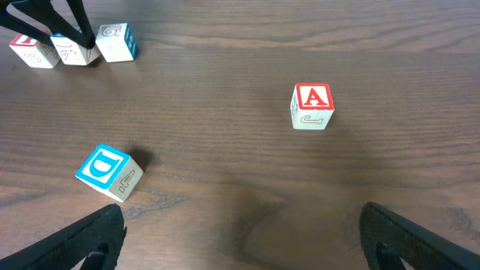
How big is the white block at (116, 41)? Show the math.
Physical size: about 3.9 cm
Edges: (115, 24), (118, 61)
Apparent size = sqrt((118 - 115)^2 + (61 - 24)^2) = 37 px
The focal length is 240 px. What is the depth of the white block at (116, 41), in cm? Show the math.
Depth = focal length * physical size / apparent size = 240 * 3.9 / 37 = 25.3 cm
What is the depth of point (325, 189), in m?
0.196
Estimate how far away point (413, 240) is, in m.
0.068
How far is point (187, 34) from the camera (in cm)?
30.1
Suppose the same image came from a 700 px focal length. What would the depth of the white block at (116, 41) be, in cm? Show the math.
Depth = focal length * physical size / apparent size = 700 * 3.9 / 37 = 73.8 cm
